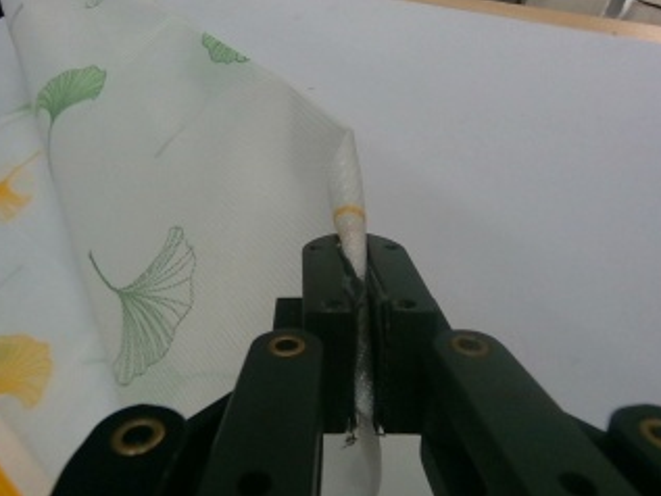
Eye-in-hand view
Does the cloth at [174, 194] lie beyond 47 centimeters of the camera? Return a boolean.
false

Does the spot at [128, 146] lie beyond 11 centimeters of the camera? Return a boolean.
true

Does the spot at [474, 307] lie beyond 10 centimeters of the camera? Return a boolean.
true

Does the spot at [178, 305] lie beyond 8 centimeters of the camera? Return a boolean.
true

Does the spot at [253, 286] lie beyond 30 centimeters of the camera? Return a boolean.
false

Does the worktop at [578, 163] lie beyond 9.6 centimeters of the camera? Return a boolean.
true

